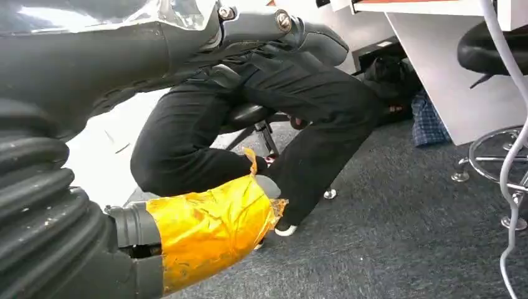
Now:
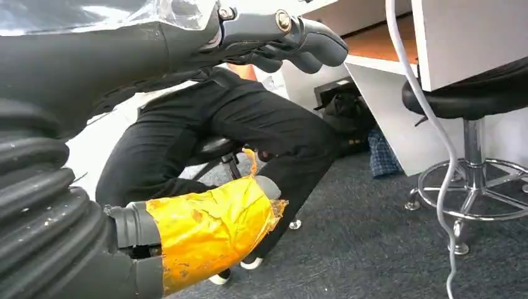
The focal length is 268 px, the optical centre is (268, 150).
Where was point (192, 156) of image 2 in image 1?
[224, 124]
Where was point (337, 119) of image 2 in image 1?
[377, 84]
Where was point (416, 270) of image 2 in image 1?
[462, 244]
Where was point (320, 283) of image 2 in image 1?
[355, 252]
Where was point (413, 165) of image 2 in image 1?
[463, 133]
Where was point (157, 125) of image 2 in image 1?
[187, 95]
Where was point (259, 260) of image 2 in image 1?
[293, 228]
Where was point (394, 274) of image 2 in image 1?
[436, 247]
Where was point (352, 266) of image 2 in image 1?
[390, 237]
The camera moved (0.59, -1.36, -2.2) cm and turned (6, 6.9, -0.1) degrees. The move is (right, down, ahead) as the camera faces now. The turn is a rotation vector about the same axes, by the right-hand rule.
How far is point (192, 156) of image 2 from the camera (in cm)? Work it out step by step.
Same point in image 1: (224, 124)
Lens distortion: small
With the camera's turn undone = (224, 124) rotated by (-6, -6.9, 0.1) degrees = (190, 152)
Parallax in y = 152 - 156 = -4 px, too small to triangulate
Depth: about 79.4 cm
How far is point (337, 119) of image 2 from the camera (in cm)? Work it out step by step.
Same point in image 1: (377, 84)
Lens distortion: small
With the camera's turn undone = (377, 84) rotated by (-6, -6.9, 0.1) degrees = (339, 115)
Parallax in y = 115 - 119 = -4 px, too small to triangulate
Depth: about 118.4 cm
